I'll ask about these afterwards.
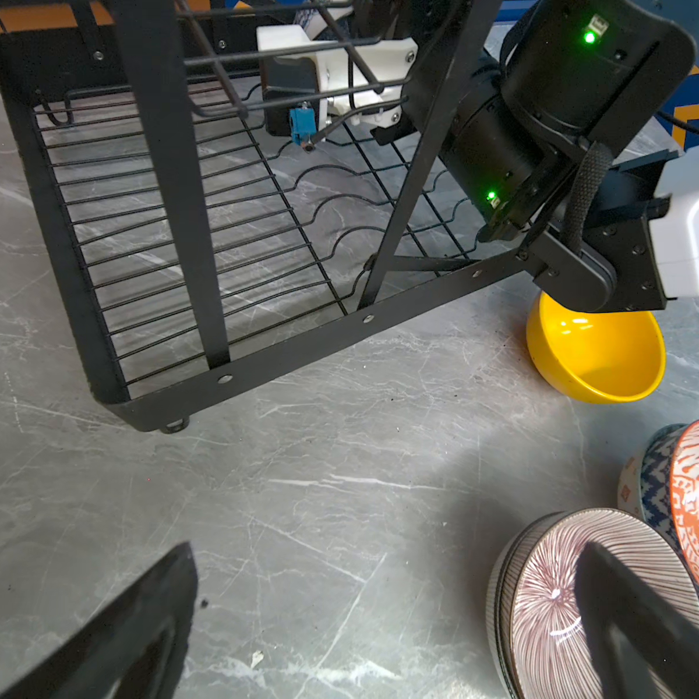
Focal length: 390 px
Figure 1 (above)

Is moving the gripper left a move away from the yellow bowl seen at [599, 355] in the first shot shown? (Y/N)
Y
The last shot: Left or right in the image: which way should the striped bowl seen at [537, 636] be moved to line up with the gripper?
left
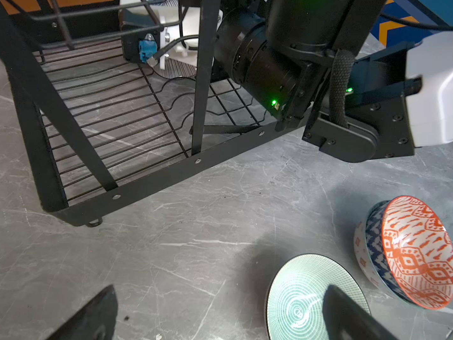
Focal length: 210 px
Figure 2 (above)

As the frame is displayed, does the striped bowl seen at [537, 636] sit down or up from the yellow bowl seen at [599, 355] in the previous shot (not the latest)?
down
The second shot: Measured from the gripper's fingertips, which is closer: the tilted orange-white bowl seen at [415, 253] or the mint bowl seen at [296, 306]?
mint bowl
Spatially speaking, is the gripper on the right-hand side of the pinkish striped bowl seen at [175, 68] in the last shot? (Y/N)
Y
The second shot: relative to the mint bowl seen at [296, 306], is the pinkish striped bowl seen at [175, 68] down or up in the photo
up
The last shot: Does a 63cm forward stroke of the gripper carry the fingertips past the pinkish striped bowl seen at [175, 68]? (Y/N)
Y
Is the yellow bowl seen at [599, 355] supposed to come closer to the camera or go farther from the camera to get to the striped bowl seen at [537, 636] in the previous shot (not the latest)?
closer
